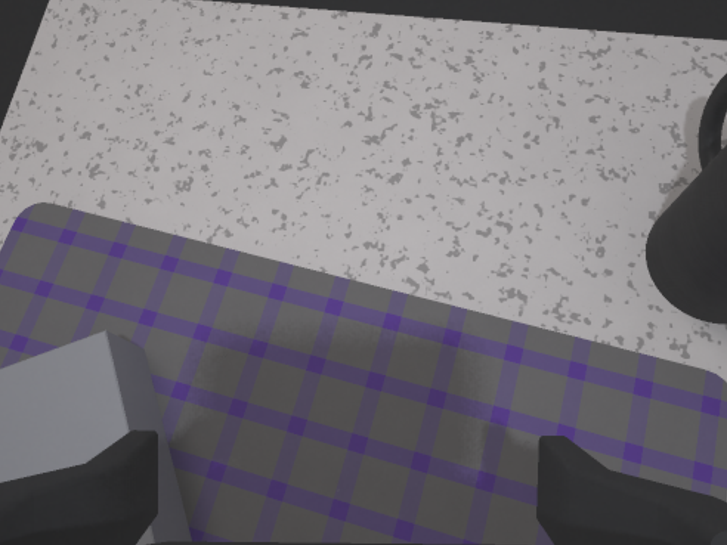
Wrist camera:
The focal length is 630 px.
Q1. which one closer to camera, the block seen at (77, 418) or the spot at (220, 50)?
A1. Checking the block seen at (77, 418) against the spot at (220, 50), the one with less depth is the block seen at (77, 418).

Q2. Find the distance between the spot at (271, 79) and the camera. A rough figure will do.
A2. The depth of the spot at (271, 79) is 0.37 metres.

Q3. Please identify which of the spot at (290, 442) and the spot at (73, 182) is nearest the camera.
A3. Of the two, the spot at (290, 442) and the spot at (73, 182), the one nearest the camera is the spot at (290, 442).

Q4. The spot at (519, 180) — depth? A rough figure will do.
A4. The spot at (519, 180) appears at a camera distance of 0.34 metres.

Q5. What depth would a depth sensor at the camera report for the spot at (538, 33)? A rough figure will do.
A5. The spot at (538, 33) appears at a camera distance of 0.37 metres.

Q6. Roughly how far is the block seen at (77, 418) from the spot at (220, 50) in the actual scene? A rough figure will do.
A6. Measured in 3D, the distance from the block seen at (77, 418) to the spot at (220, 50) is 0.23 metres.

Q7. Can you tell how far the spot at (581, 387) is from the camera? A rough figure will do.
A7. In camera coordinates, the spot at (581, 387) has a depth of 0.30 metres.

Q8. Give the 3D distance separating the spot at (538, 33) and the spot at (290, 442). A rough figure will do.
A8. The vector from the spot at (538, 33) to the spot at (290, 442) has a length of 0.27 metres.

